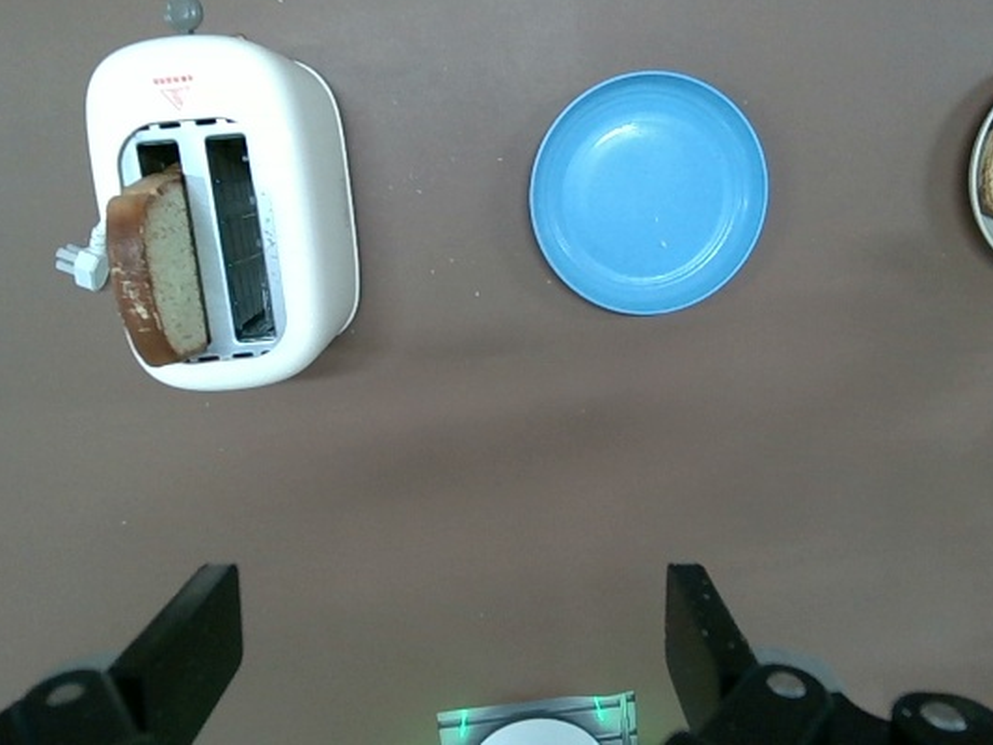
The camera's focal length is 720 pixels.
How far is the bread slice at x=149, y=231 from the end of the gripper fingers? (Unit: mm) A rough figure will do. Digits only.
306
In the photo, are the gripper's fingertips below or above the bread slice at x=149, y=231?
Below
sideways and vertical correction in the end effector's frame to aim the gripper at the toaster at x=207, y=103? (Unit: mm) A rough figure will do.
left 167, up 160
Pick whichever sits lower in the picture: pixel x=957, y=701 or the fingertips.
Pixel x=957, y=701
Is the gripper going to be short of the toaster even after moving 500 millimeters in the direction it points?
Nope
